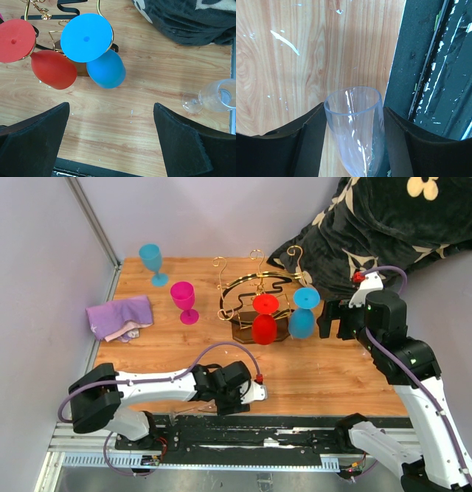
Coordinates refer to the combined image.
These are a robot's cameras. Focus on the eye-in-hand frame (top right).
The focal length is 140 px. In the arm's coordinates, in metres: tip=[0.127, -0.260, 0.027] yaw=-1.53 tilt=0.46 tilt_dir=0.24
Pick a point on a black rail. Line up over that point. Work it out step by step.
Black rail: at (427, 55)
Going straight down, the gripper lands at: (356, 101)
Offset right in the picture ≈ 0.072 m
Offset up in the picture ≈ 0.050 m
Picture right, in the arm's axes = (cos(yaw), sin(yaw)) = (cos(-1.53), sin(-1.53)) = (0.041, -0.999)
Picture up, in the arm's axes = (-sin(yaw), cos(yaw)) = (0.999, 0.041)
Move = offset right × picture right + offset up × picture up = 0.072 × (0.041, -0.999) + 0.050 × (0.999, 0.041) = (0.053, -0.070) m
Goal = tip + move = (0.127, -0.260) + (0.053, -0.070) = (0.180, -0.330) m
Length of the move = √(0.053² + (-0.070)²) = 0.088 m
Already lined up (within 0.02 m)? 0.088 ≥ 0.02, so no
